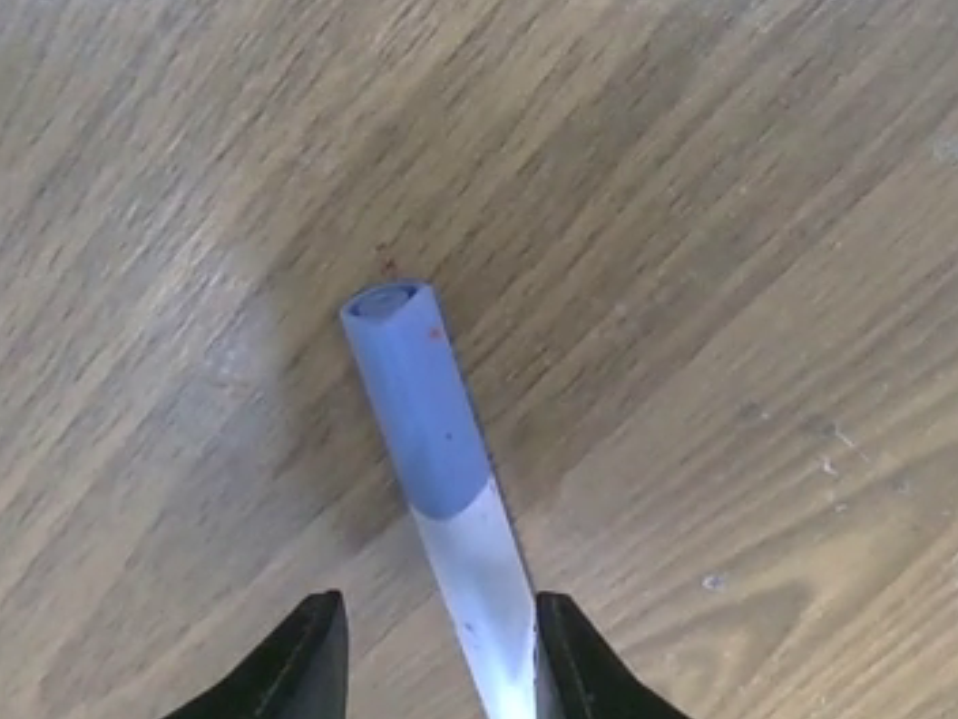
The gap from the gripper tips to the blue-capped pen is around 14mm.
